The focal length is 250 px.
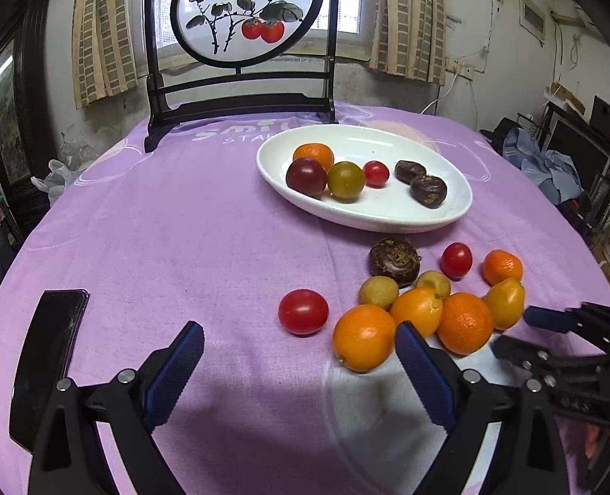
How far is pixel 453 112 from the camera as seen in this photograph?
0.977 metres

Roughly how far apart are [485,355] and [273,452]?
159 millimetres

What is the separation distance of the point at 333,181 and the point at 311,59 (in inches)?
36.94

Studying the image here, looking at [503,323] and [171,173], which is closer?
[503,323]

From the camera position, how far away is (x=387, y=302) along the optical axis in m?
0.154

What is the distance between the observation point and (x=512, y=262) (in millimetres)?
165

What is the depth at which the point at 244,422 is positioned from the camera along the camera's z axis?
10.9 cm

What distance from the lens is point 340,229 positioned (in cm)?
22.3

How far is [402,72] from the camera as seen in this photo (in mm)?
706

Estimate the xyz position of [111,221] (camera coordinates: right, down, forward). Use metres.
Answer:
(-0.215, -0.031, 0.218)

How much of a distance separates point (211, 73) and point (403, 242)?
1.063 metres

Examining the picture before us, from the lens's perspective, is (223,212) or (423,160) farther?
(423,160)

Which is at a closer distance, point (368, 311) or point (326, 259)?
point (368, 311)

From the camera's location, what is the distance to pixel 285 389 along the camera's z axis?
126mm

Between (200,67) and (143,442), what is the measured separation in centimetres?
116.3

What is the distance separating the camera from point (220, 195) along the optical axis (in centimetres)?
25.6

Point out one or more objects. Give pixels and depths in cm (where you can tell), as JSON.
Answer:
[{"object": "brown fruit", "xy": [394, 262], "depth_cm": 17.4}, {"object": "white oval plate", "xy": [445, 217]}, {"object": "round painted screen", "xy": [241, 57], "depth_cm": 34.6}, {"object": "black phone", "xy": [45, 364]}, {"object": "red tomato", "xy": [303, 311], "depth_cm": 14.2}]

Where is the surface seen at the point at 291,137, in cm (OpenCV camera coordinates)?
(-1.8, -15.3, 32.4)
